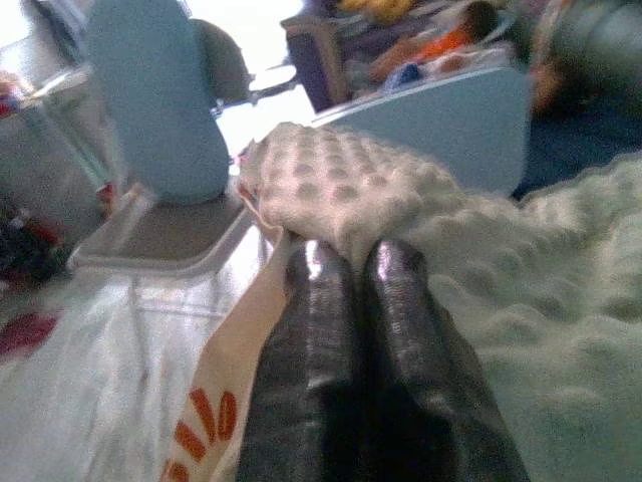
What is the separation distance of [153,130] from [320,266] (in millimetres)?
913

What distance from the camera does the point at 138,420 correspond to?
1.025 m

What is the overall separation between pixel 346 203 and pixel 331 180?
0.027 metres

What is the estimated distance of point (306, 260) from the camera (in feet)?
0.273

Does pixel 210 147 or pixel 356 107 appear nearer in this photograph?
pixel 356 107

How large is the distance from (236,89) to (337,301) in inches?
33.89

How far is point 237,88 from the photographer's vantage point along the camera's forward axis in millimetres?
844

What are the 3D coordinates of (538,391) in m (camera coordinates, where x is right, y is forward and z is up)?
(0.042, 0.079, -0.029)

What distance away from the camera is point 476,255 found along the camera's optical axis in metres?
0.116

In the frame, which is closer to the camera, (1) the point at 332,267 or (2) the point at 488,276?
(1) the point at 332,267

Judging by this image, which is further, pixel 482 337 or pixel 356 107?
pixel 356 107

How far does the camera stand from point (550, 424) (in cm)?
7.6

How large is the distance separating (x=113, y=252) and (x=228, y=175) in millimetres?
297

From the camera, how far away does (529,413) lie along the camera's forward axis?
7.7 centimetres

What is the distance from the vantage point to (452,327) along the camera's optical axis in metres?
0.069

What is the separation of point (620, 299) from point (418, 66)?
130.1 centimetres

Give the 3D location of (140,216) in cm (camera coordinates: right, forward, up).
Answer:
(-43.0, 95.7, 6.1)

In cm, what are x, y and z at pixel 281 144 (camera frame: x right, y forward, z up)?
(-2.0, 18.9, 4.6)

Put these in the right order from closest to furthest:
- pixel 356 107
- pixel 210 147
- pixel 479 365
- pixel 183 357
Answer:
pixel 479 365 < pixel 356 107 < pixel 210 147 < pixel 183 357

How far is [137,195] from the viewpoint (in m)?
1.023

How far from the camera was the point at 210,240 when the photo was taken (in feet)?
2.698

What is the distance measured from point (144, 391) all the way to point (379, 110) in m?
0.973

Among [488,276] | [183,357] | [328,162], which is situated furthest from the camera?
[183,357]
